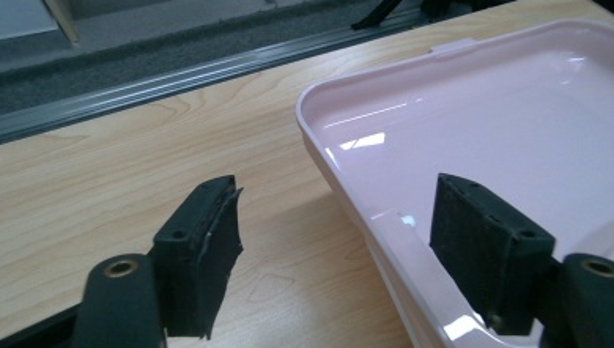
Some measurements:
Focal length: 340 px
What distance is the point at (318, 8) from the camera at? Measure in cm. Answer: approx. 136.9 centimeters
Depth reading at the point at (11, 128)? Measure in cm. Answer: approx. 97.1 centimeters
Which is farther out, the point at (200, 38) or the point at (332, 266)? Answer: the point at (200, 38)
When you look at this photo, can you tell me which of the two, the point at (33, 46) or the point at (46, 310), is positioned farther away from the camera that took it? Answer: the point at (33, 46)
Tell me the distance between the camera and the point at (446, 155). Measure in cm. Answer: approx. 18.2 centimeters
